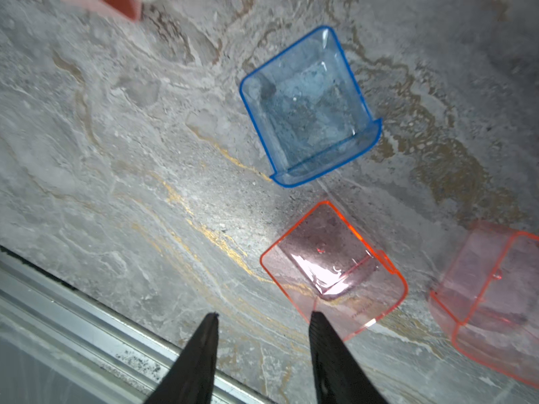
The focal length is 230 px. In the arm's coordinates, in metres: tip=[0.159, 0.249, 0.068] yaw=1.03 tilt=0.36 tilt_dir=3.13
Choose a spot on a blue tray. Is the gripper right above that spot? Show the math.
Blue tray: pixel (317, 128)
Spot straight below the gripper: (284, 264)
Offset right in the picture ≈ 0.018 m
Offset up in the picture ≈ 0.082 m
Picture right, in the arm's axes = (cos(yaw), sin(yaw)) = (cos(1.03), sin(1.03)) = (0.515, 0.857)
Picture up, in the arm's axes = (-sin(yaw), cos(yaw)) = (-0.857, 0.515)
Move = offset right × picture right + offset up × picture up = 0.018 × (0.515, 0.857) + 0.082 × (-0.857, 0.515) = (-0.061, 0.058) m
Target = tip + move = (0.159, 0.249) + (-0.061, 0.058) = (0.098, 0.307) m
Length of the move = √((-0.061)² + 0.058²) = 0.084 m
Lined up (within 0.02 m)? 0.084 ≥ 0.02, so no
